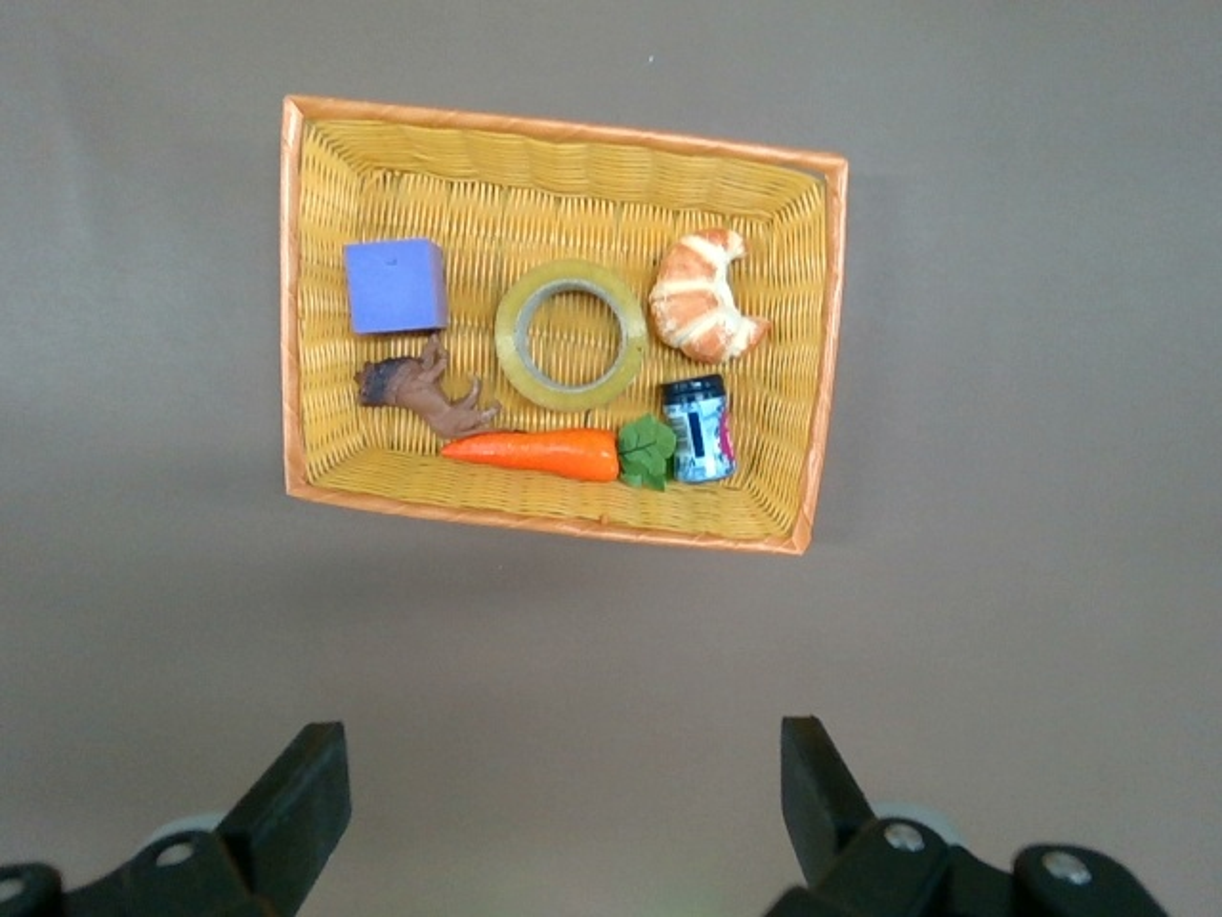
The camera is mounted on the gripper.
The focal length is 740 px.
Could the robot's hand more easily wrap fully around the yellow basket at (516,195) than around the tape? Return JSON.
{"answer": "no"}

Would a sleeve tailored to the yellow basket at (516,195) be too loose on the tape? Return JSON.
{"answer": "yes"}

Would turning the camera left swing it away from or toward the purple block at (396,277)? Return JSON.
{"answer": "toward"}

